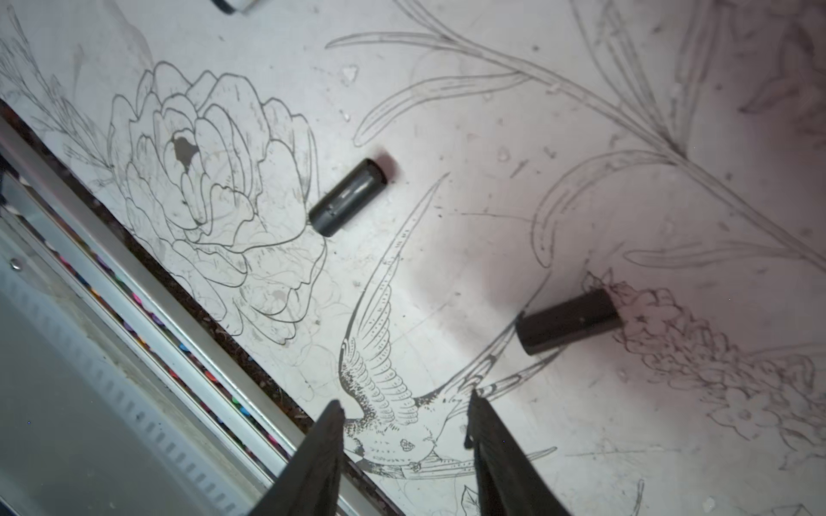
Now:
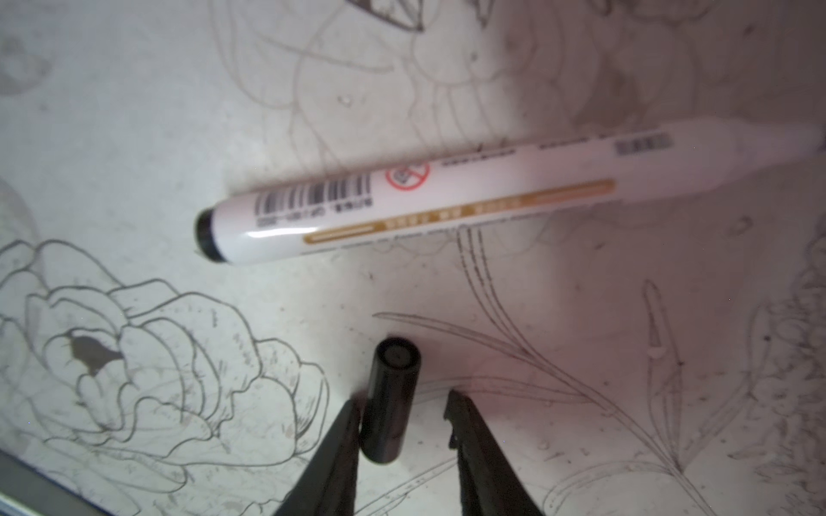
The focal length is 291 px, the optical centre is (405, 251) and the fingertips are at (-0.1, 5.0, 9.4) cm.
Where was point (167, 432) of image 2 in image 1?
[230, 218]
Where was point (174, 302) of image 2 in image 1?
[215, 87]
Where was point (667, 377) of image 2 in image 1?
[599, 14]
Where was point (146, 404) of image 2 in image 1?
[215, 192]
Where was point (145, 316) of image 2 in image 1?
[204, 106]
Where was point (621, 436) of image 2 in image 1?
[582, 117]
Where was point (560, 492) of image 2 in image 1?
[545, 222]
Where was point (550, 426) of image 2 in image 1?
[500, 126]
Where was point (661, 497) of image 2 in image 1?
[675, 207]
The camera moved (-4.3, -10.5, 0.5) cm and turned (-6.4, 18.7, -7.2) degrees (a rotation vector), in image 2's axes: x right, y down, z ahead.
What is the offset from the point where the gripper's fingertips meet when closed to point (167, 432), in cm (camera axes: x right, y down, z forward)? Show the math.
In image 1: (230, 218)
Lens distortion: small
Without the rotation = (230, 218) rotated by (6.4, -18.7, 7.2) degrees = (64, 131)
Parallax in y = 131 - 432 = -301 px
Pixels from centre = 131 - 251 = -120 px
Depth = (focal length × move down - pixels from centre × move ahead) / parallax = (291 × (-10.5) - (-120) × 0.5) / (-301) = (-3055.5 - (-60)) / (-301) = -2995.5 / (-301) = 10.0 cm
Right of the camera ≈ -8.1 cm
Down from the camera ≈ 5.8 cm
From the fingertips = (right, down, depth) - fingertips = (-8.1, 5.8, 10.0) - (-0.1, 5.0, 9.4) = (-8.0, 0.8, 0.6) cm
Between the fingers? no
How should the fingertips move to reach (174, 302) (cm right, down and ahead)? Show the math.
In image 1: (215, 87)
Lens distortion: small
Without the rotation = (215, 87) rotated by (6.4, -18.7, 7.2) degrees = (42, -72)
Parallax in y = -72 - 302 = -374 px
Pixels from centre = -72 - 251 = -323 px
Depth = (focal length × move down - pixels from centre × move ahead) / parallax = (291 × (-10.5) - (-323) × 0.5) / (-374) = (-3055.5 - (-161.5)) / (-374) = -2894 / (-374) = 7.7 cm
Right of the camera = (x - centre x) × depth / focal length = (174 - 405) × 7.7 / 291 = -6.1 cm
Down from the camera = (y - centre y) × depth / focal length = (302 - 251) × 7.7 / 291 = 1.3 cm
From the fingertips = (right, down, depth) - fingertips = (-6.1, 1.3, 7.7) - (-0.1, 5.0, 9.4) = (-6.0, -3.7, -1.7) cm
Between the fingers? no
